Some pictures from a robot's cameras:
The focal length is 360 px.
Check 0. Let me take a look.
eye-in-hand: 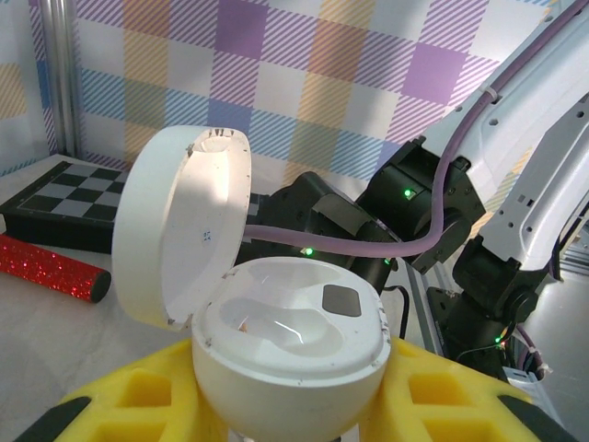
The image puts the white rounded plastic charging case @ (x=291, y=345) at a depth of 71 mm.
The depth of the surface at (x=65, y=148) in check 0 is 767 mm.
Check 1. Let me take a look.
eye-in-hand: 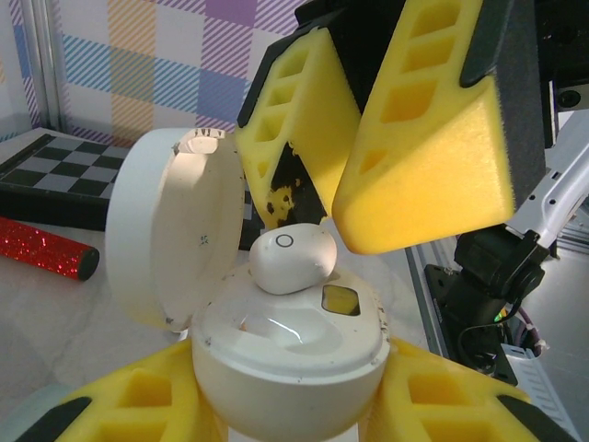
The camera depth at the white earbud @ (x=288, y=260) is 78 mm.
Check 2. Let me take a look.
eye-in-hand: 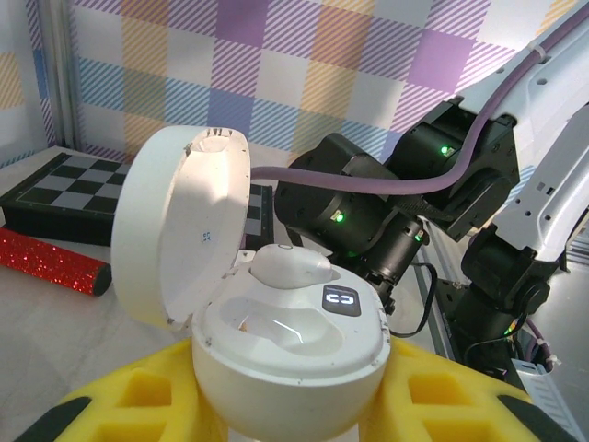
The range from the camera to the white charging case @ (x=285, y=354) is 58 mm.
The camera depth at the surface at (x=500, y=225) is 403 mm.
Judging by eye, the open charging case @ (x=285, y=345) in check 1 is 72 mm from the camera.
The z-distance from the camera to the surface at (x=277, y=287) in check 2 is 77 mm.
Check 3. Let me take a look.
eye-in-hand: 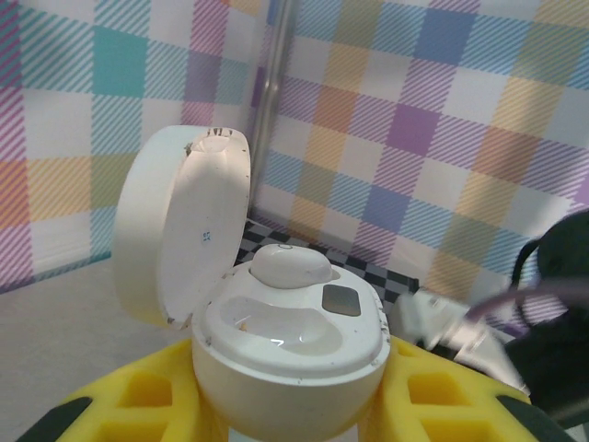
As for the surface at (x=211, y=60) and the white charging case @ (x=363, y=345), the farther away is the surface at (x=211, y=60).
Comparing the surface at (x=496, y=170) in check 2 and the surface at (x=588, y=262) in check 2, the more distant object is the surface at (x=588, y=262) in check 2.
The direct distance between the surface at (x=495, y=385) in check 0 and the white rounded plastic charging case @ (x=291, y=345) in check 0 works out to 40 mm.
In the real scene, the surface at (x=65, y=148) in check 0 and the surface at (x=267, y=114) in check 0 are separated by 443 mm, point to point.
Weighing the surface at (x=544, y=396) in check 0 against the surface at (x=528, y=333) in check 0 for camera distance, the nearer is the surface at (x=544, y=396) in check 0.
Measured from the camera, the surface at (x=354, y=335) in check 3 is 64 mm away.
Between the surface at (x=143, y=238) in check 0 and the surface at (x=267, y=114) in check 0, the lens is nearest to the surface at (x=143, y=238) in check 0.
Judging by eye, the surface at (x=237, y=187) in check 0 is 131 mm from the camera.
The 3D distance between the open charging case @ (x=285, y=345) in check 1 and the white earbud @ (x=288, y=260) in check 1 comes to 17 mm.
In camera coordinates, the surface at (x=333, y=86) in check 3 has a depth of 794 mm.
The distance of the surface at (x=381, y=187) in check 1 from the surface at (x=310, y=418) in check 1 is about 45 mm.
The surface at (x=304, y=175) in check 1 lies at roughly 97 mm from the camera.
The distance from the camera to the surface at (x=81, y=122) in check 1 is 751 mm.
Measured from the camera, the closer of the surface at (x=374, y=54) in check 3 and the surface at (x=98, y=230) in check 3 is the surface at (x=98, y=230) in check 3.
